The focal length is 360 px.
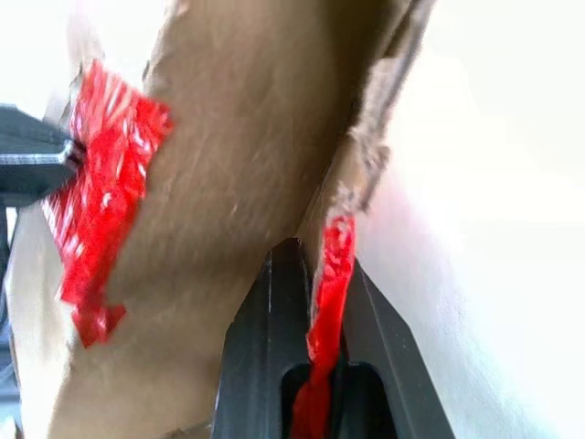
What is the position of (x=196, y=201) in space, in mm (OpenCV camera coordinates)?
(-19, -3, 75)

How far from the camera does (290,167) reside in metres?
0.09

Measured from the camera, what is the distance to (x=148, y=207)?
0.07 meters

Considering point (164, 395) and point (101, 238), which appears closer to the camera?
point (101, 238)

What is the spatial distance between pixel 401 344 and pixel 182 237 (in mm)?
49

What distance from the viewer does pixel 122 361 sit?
9.0 centimetres

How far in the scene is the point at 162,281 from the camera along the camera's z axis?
80mm

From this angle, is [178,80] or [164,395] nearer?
[178,80]

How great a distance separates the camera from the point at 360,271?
0.07m

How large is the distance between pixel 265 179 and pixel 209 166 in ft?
0.05

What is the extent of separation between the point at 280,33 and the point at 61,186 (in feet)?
0.21

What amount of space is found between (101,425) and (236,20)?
10.7 cm

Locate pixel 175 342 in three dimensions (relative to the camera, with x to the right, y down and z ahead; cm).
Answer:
(-2.8, 3.1, 9.0)

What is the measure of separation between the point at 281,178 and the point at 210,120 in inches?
0.97

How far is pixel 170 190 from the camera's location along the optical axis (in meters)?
0.07

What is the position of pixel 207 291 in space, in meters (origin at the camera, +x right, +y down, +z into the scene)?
(-0.019, 0.018, 0.088)

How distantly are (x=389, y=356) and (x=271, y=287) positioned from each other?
24mm

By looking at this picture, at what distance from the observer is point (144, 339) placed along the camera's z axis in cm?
8.8

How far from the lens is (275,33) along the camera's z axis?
0.07 metres

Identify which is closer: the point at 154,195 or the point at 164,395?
the point at 154,195

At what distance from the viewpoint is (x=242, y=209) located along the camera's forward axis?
0.279 ft
